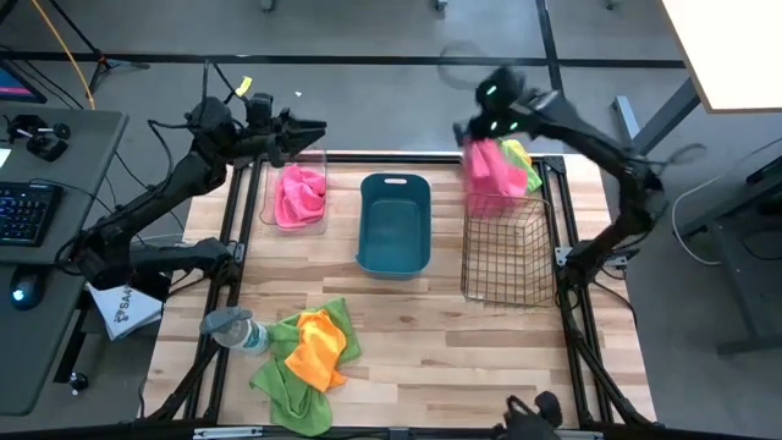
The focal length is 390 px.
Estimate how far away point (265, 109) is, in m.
0.700
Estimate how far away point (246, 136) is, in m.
0.725
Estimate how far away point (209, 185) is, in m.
0.725
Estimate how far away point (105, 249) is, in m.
0.698
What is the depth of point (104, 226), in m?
0.654
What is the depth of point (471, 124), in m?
0.834
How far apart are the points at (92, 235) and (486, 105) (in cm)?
78.3
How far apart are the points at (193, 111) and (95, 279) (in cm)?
33.5
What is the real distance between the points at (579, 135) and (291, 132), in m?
0.513
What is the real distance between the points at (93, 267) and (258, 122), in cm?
37.8
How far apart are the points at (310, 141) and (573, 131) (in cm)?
47.4
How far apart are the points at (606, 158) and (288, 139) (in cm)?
56.2
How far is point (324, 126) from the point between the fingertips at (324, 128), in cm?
1.9
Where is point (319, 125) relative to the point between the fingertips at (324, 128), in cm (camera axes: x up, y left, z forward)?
1.1, 1.2, 1.4
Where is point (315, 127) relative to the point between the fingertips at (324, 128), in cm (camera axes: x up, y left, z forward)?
0.6, 2.0, 1.7
